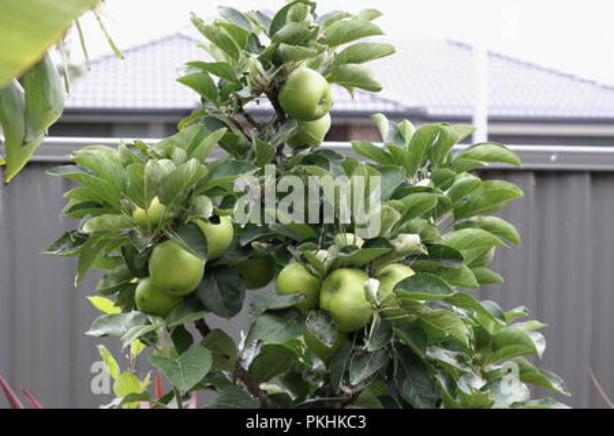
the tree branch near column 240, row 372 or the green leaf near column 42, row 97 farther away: the tree branch
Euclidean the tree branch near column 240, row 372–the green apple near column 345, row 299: 0.23 m
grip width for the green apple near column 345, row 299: 0.07 m
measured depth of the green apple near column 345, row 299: 1.42 m
